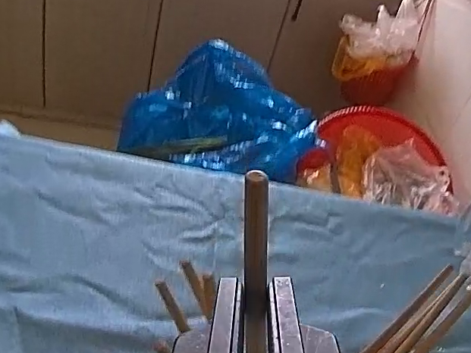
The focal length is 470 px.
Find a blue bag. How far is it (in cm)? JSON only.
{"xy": [219, 115], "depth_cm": 85.1}
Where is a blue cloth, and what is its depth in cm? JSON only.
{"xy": [29, 303], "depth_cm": 36.4}
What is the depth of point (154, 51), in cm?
141.0
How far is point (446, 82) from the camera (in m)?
1.04
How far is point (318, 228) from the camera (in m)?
0.53
